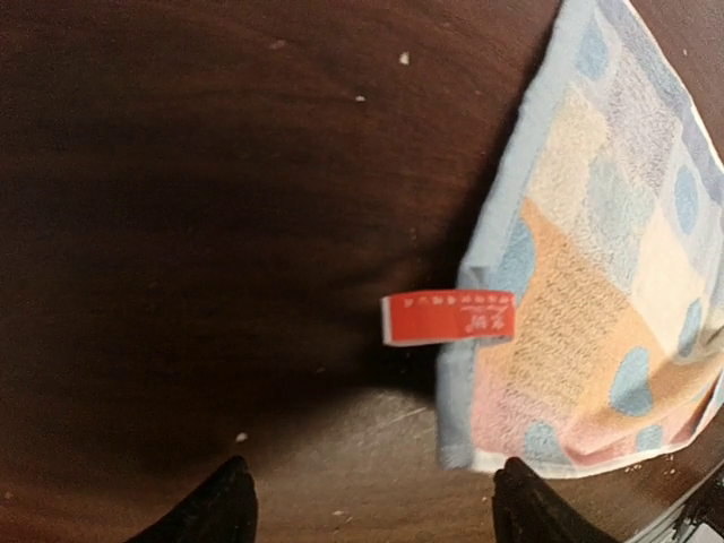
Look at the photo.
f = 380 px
If a spotlight crossed the photo starting at the right edge, would it light the towel at column 600, row 226 after or before lighting the centre?
Answer:
before
If this photo were flipped vertically, which side would the towel at column 600, row 226 be on, right or left?
Answer:
right
